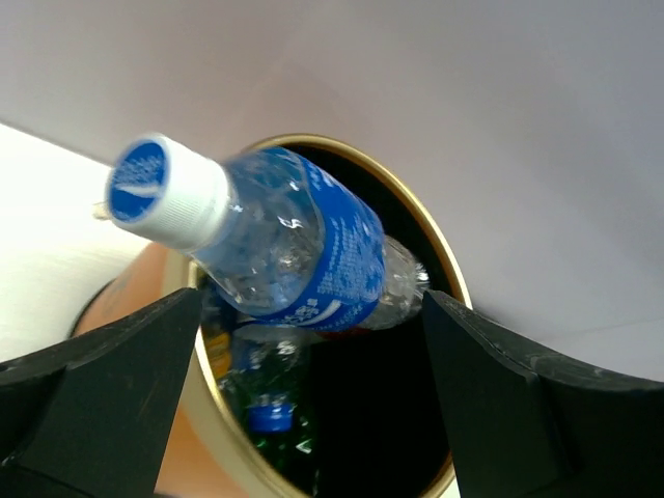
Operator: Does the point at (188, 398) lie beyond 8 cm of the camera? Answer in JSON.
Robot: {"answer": true}
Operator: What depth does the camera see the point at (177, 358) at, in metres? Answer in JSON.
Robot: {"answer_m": 0.130}
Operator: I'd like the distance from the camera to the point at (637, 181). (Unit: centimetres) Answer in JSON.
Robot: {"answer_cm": 46.6}
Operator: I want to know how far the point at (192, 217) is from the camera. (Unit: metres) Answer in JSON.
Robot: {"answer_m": 0.134}
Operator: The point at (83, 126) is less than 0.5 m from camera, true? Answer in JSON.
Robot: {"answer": true}
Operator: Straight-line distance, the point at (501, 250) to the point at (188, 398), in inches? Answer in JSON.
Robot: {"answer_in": 22.5}
